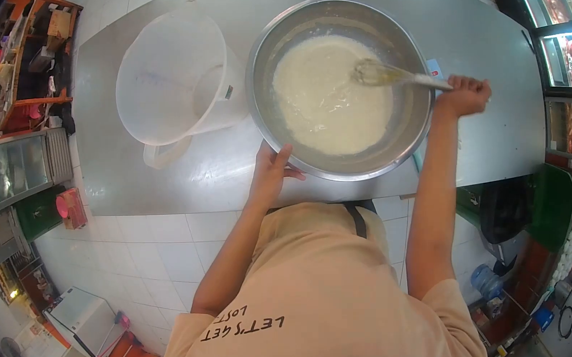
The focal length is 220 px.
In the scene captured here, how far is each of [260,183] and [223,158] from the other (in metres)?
0.213

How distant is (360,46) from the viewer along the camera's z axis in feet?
1.475

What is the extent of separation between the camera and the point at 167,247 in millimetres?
1513

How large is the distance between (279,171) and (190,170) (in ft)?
0.988

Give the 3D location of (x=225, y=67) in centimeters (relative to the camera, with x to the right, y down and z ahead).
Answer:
(-7.5, -13.7, 24.0)

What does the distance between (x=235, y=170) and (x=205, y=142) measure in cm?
10.9

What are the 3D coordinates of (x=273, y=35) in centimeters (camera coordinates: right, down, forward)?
(-2.6, -27.5, 36.3)

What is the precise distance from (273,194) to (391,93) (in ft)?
1.233

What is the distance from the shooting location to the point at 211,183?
0.556 metres

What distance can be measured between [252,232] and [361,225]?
8.66 inches

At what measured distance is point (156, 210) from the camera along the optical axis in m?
0.600

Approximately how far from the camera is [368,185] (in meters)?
0.648

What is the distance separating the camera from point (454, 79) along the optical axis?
289mm

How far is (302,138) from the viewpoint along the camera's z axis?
50.2 centimetres

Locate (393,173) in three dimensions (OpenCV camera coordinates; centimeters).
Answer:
(34.2, -1.5, 65.1)

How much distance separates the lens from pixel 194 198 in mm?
569

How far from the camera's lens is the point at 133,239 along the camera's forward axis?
59.56 inches
